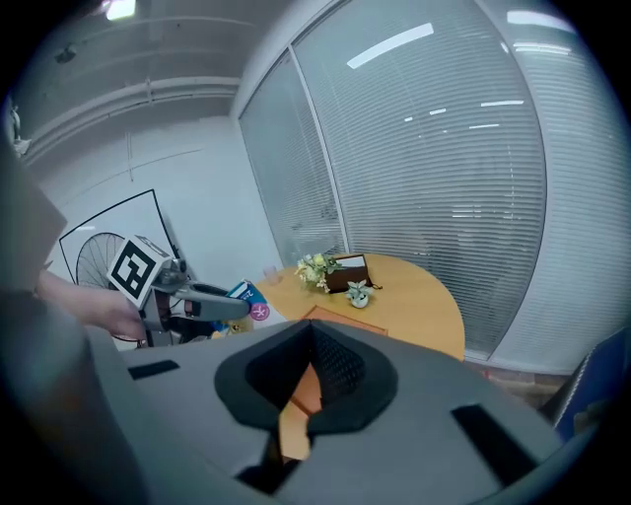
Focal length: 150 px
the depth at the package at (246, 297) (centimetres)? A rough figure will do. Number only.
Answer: 20
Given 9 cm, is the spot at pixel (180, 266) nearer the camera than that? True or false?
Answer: False.
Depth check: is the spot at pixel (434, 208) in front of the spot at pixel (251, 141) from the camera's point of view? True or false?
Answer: True.
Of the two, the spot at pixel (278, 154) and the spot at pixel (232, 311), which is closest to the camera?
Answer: spot at pixel (232, 311)
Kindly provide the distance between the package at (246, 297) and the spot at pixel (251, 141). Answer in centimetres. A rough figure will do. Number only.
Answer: 183
